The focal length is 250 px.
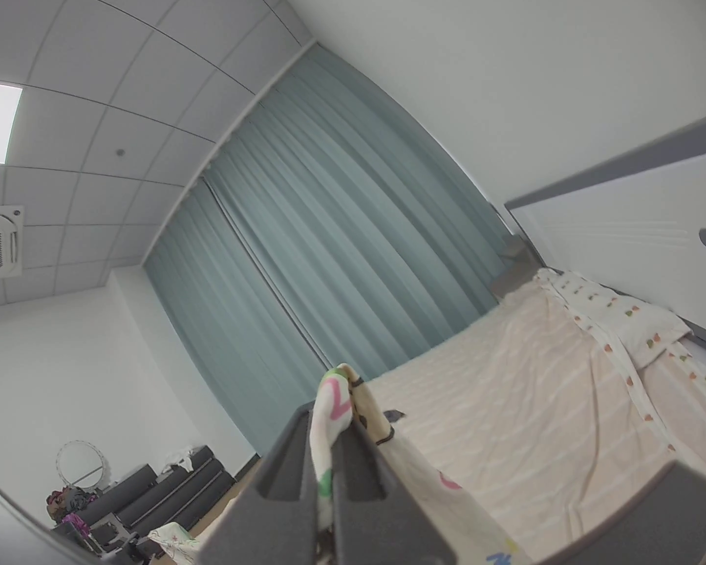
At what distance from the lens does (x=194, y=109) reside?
5.048ft

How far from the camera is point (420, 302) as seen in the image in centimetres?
182.1

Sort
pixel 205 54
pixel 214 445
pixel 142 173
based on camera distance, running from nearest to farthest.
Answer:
pixel 205 54
pixel 142 173
pixel 214 445

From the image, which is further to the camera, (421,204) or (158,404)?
(158,404)

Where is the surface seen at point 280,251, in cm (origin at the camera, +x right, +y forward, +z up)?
(-60.6, 205.7, 26.1)

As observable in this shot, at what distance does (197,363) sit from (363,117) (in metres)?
3.112

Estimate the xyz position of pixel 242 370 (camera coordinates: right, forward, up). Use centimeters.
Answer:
(-112.8, 239.7, -92.7)

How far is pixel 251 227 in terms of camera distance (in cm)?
210.5

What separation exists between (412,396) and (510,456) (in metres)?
0.688

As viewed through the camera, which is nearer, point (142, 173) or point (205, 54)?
point (205, 54)

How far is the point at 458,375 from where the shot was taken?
3.546ft

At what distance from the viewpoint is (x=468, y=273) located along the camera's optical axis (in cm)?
173.3

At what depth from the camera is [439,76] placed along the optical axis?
84.9 centimetres

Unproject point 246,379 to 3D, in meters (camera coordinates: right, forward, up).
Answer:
(-1.082, 2.399, -1.021)

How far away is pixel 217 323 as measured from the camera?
94.41 inches

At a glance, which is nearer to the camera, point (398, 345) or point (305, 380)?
point (398, 345)

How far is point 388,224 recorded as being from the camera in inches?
70.72

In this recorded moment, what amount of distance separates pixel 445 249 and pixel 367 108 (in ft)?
3.942

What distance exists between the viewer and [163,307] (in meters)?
2.657

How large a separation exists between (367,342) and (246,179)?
5.848 feet

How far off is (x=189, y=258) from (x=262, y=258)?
1021 mm

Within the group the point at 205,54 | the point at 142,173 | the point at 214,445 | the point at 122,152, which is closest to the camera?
the point at 205,54

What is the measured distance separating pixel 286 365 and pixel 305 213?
137.0 cm
